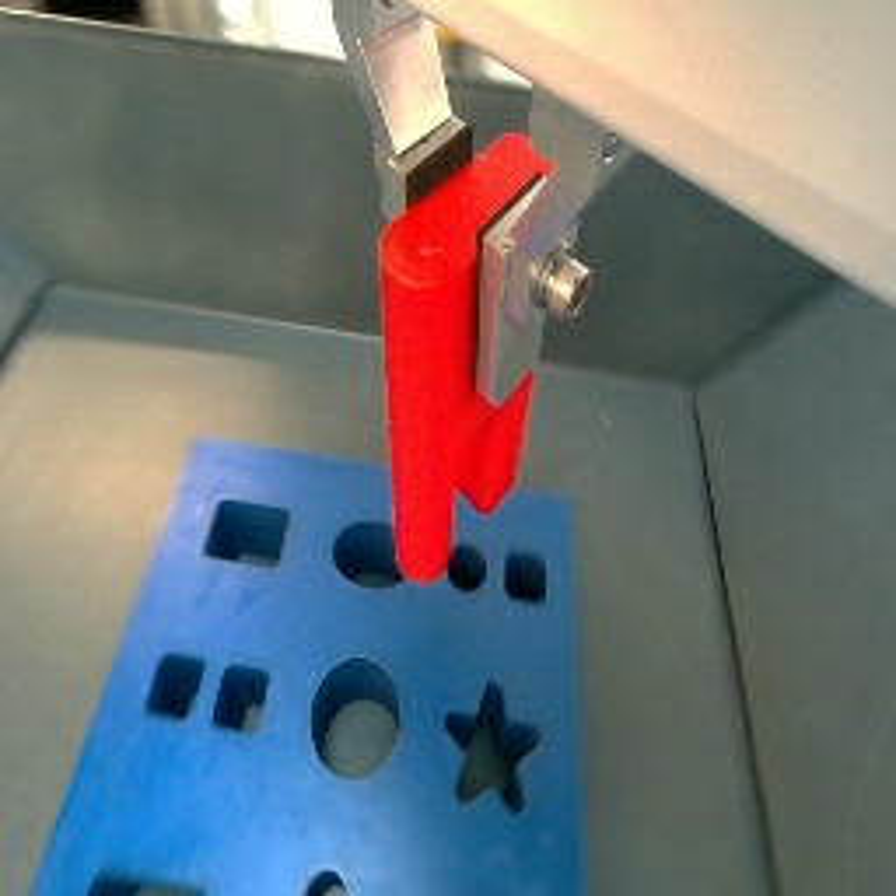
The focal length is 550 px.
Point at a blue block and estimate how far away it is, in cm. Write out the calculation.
Pixel: (222, 757)
Endpoints: (113, 668), (575, 668)
Apparent span = 575 - 113 = 462 px
Physical span ~ 22.8 cm
Distance from the camera = focal length * physical span / apparent span = 550 * 22.8 / 462 = 27.1 cm
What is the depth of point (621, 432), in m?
0.414
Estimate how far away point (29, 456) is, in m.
0.371
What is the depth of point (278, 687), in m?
0.264
